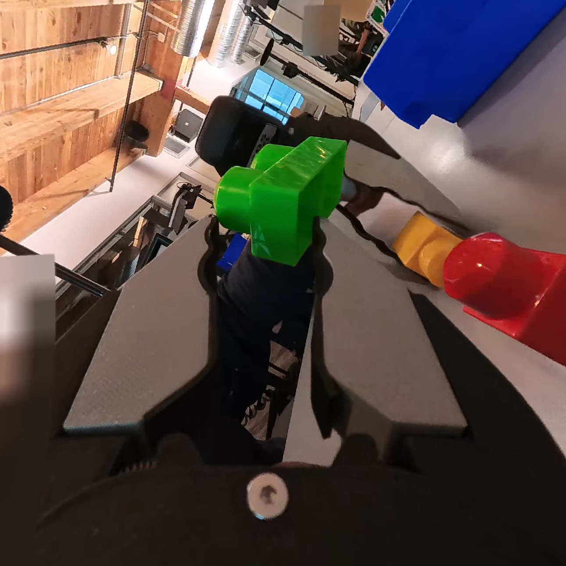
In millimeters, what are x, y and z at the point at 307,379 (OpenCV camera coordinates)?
(25, 95, 375)

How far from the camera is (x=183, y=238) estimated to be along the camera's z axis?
11.4cm

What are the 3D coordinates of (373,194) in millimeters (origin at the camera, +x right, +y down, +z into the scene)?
(77, -79, 301)

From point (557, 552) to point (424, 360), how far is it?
0.033 meters

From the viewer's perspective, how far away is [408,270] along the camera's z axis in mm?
242

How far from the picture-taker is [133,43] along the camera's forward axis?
4.317m

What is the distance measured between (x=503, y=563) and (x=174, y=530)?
0.041 m

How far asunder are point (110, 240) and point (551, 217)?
16.446ft

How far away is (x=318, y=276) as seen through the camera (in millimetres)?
118

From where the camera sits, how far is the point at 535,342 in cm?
12.0

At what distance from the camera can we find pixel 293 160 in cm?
13.7

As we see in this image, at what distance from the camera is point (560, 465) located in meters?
0.062

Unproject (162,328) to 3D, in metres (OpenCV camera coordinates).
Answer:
(-0.028, 0.010, 0.082)

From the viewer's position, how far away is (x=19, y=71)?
2982 mm

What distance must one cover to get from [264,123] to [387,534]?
0.811ft

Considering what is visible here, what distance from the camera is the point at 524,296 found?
119 mm
